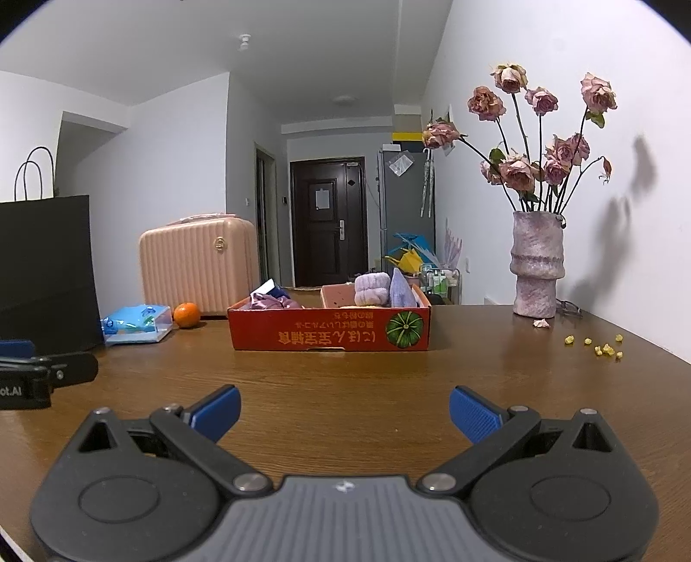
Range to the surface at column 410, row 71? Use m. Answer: 2.47
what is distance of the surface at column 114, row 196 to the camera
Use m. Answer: 2.79
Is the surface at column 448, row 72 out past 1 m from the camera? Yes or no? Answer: Yes
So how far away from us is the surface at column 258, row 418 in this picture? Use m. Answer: 0.32
